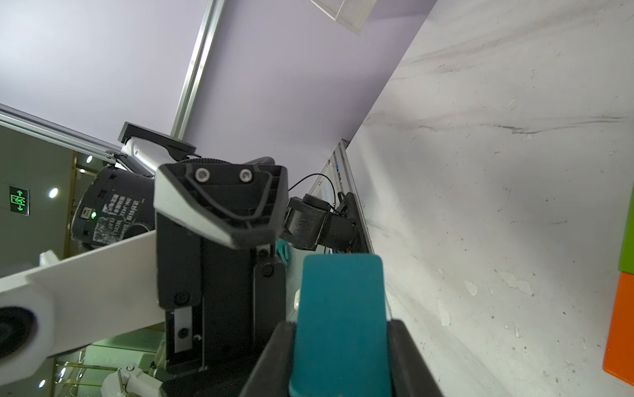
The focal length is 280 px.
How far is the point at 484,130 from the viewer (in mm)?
336

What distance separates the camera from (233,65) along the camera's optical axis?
0.645 m

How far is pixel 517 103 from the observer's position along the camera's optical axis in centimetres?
30.3

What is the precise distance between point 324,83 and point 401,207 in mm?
385

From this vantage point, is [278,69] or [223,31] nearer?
[223,31]

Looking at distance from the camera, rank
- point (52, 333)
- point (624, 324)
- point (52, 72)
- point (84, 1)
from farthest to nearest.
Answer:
point (52, 72), point (84, 1), point (624, 324), point (52, 333)

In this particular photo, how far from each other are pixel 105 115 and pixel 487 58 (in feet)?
2.686

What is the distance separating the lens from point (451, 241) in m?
0.336

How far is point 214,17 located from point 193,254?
1.897ft

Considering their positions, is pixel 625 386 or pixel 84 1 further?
pixel 84 1

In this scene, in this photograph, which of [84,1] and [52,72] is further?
[52,72]

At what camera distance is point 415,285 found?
37.1cm

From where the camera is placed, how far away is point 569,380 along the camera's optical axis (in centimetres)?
20.4

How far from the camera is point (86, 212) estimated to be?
0.202 metres

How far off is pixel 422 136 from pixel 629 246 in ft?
1.014

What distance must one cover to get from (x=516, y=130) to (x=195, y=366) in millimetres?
360

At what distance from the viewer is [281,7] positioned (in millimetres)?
577

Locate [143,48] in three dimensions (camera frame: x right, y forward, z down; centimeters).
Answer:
(-37.3, 61.1, -30.4)

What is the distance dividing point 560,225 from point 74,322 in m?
0.345

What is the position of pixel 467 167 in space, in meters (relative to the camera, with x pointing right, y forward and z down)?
(0.197, 0.344, -0.038)

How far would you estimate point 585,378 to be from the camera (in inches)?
7.69

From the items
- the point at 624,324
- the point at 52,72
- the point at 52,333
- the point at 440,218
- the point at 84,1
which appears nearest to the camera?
the point at 52,333

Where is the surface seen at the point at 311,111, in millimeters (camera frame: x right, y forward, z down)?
(-12, 723, -216)
